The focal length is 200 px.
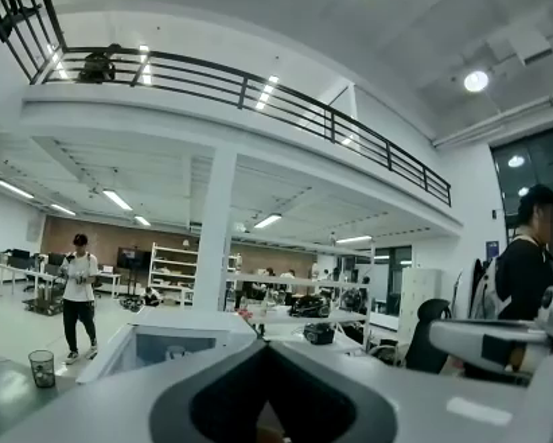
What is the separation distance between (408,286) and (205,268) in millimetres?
4814

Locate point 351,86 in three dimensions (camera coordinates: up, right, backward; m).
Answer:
(2.504, 1.390, -3.376)

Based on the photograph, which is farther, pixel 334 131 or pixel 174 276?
pixel 174 276

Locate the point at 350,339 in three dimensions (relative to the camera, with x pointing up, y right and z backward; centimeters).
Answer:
(-152.6, 99.0, -231.8)

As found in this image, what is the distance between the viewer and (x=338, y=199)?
10.918 feet

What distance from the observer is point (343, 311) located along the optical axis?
8.074ft

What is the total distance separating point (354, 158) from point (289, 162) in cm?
83.7

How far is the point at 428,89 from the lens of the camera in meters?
3.36

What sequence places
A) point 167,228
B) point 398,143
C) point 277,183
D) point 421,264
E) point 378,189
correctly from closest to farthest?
point 378,189
point 277,183
point 398,143
point 421,264
point 167,228

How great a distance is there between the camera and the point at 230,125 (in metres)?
1.85

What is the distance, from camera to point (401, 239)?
16.521 feet

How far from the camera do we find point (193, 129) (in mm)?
1720

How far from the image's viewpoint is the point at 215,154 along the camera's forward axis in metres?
1.77

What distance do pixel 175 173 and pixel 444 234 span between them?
5594 millimetres

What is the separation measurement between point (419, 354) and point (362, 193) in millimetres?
1873

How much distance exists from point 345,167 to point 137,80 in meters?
2.54

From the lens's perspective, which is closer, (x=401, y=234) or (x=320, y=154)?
(x=320, y=154)

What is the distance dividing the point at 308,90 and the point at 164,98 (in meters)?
3.88

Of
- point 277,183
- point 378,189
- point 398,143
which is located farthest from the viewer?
point 398,143

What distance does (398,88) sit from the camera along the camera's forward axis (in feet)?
11.01

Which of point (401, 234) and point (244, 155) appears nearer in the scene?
point (244, 155)

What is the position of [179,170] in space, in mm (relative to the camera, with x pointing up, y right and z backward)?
(756, -1370, -2721)

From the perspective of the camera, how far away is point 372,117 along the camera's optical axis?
3.38m
